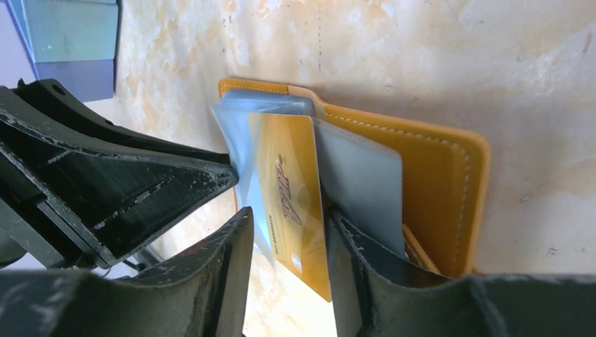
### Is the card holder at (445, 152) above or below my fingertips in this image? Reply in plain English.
In the image, the card holder at (445, 152) is above the fingertips.

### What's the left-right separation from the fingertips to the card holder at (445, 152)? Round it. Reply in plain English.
To line the gripper up with the card holder at (445, 152), it needs to move 0.05 metres right.

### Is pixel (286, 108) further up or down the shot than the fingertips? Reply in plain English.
In the shot, pixel (286, 108) appears further up.

